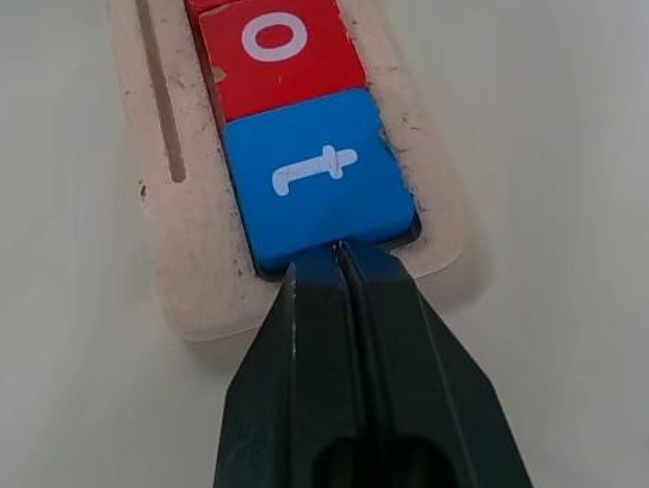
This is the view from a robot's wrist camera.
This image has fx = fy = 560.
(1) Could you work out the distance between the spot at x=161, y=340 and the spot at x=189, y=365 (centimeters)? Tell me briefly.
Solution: About 0.9 centimetres apart.
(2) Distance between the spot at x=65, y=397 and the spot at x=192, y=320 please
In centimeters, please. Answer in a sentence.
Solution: That's roughly 4.0 centimetres.
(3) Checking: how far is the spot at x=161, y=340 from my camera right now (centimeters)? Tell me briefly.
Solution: Around 12.2 centimetres.
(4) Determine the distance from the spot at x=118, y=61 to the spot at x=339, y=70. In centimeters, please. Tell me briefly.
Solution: ~5.6 centimetres
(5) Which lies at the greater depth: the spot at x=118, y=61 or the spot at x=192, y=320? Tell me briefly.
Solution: The spot at x=118, y=61, I'd say.
